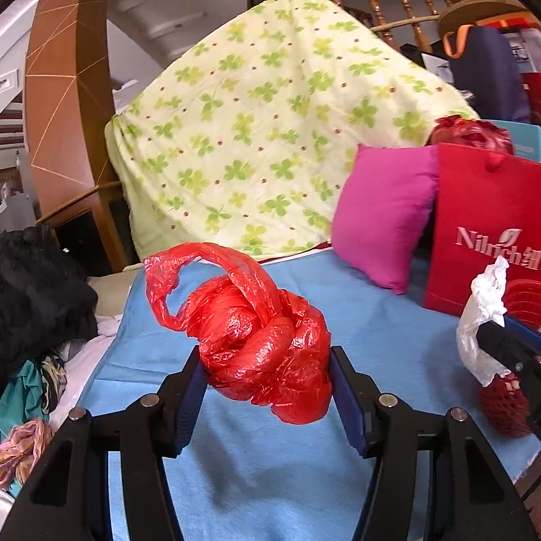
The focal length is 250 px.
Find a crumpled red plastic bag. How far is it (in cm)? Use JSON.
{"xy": [261, 349], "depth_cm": 9.5}
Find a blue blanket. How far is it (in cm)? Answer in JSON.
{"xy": [266, 478], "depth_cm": 25.0}
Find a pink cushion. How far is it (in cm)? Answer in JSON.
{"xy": [383, 212], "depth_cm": 53.3}
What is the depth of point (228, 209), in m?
1.04
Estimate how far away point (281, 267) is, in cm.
82.1
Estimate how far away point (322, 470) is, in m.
0.25
